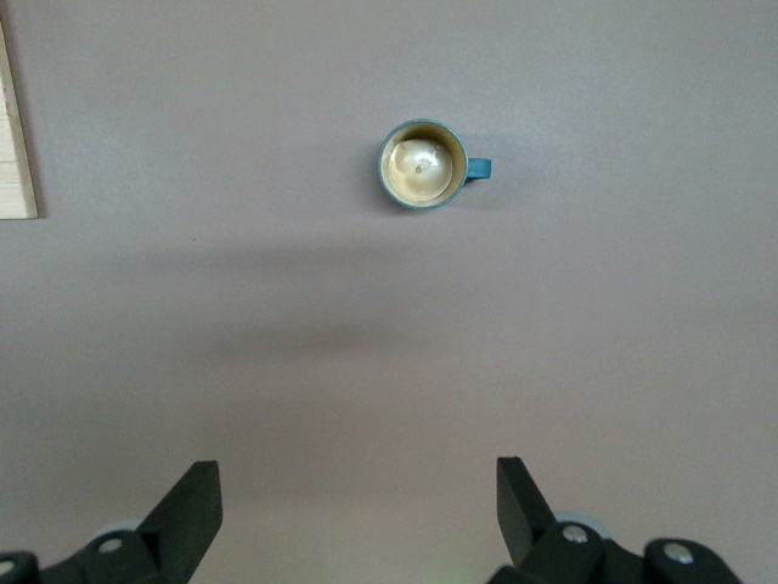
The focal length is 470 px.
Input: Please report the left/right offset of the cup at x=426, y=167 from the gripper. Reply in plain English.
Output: To line the gripper up with the cup at x=426, y=167, it needs to move 5.1 cm right.
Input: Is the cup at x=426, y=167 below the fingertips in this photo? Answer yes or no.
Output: No.
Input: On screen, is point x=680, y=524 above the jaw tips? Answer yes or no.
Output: No.
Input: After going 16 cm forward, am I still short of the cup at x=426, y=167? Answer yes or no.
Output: Yes.
